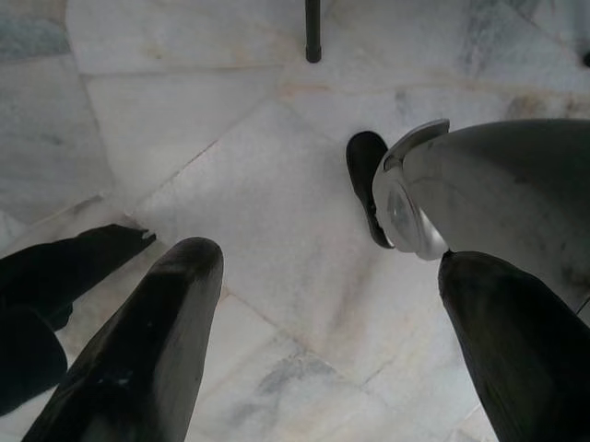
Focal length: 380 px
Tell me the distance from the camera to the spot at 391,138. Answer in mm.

597

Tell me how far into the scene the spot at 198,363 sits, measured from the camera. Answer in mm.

81

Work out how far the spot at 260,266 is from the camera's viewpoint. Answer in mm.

643

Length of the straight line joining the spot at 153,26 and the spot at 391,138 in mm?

420

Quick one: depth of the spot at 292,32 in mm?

580

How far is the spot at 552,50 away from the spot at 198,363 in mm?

693

